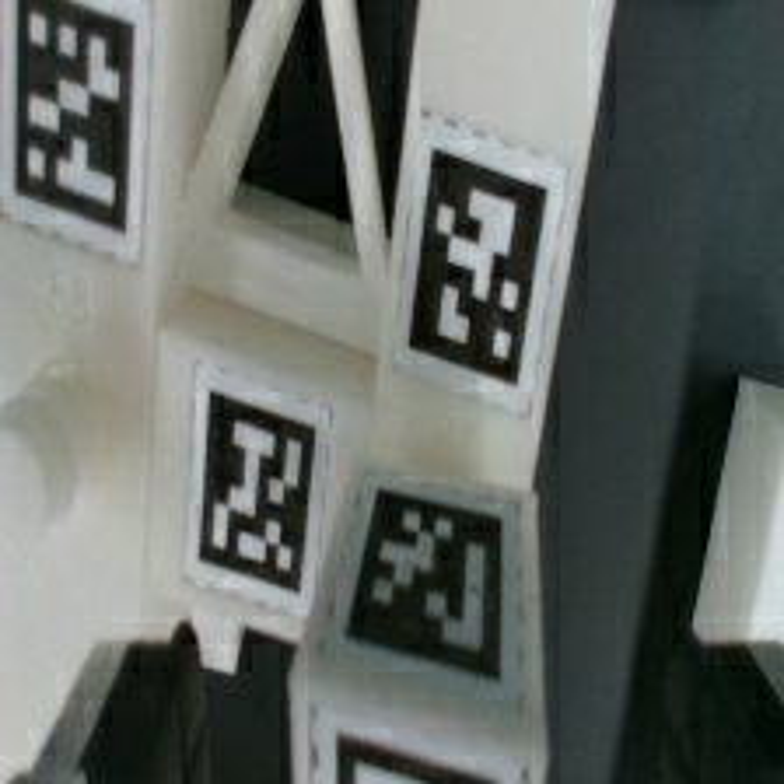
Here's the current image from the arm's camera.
Tell me how wide the square tag @ column 260, row 453 is.
1.0 inches
What's the z-distance of the square tag @ column 260, row 453 from the camera?
(A) 4.0 inches
(B) 1.0 inches
(C) 0.5 inches
(D) 2.0 inches
(A) 4.0 inches
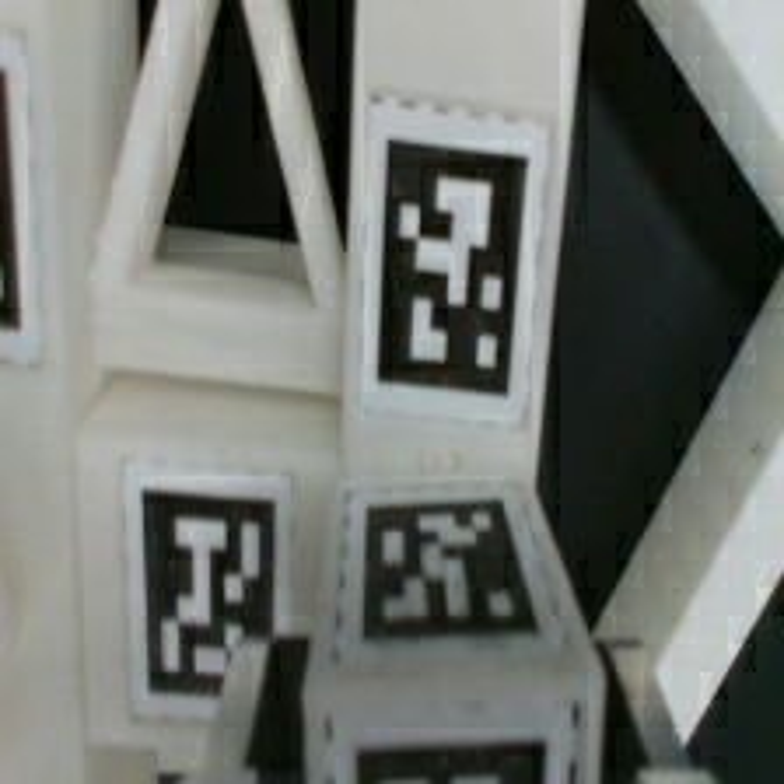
What's the z-distance of the square tag @ column 456, row 197 from the camera?
(A) 1.4 inches
(B) 2.9 inches
(B) 2.9 inches
